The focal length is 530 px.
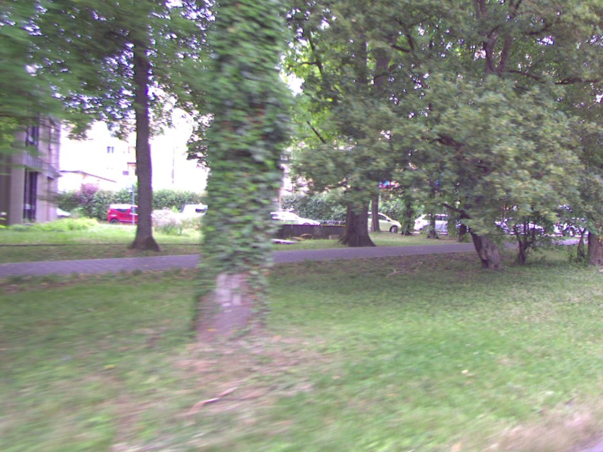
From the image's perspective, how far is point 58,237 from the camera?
19.1m

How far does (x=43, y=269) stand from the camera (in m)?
11.5

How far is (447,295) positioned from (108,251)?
1026 centimetres

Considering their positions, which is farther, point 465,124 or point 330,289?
point 330,289

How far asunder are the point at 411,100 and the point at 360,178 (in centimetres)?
188

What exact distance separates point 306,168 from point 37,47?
5.27 m

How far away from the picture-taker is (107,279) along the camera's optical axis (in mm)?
10243

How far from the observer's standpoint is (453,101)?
8118mm

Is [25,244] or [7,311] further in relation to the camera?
[25,244]

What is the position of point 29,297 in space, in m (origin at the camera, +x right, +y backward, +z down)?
(-4.07, -8.56, 1.03)

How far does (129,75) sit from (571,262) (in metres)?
12.9

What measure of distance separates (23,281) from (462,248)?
525 inches

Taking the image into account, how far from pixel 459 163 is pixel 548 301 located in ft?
8.43

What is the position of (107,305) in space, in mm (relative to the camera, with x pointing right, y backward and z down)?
(-2718, -7918, 1083)

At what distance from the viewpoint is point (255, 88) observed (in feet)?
15.5

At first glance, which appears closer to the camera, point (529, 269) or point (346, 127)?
point (346, 127)

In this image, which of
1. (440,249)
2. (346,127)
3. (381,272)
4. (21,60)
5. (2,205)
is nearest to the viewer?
(21,60)

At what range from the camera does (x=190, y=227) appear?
1165 inches

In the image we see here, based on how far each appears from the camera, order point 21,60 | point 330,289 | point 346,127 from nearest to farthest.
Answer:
1. point 21,60
2. point 330,289
3. point 346,127

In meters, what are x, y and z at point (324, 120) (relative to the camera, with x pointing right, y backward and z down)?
(0.39, -8.40, -1.62)

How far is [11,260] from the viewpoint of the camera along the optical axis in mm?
13255

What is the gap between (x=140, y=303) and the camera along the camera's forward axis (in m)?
8.10

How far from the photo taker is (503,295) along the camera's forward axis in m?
8.89
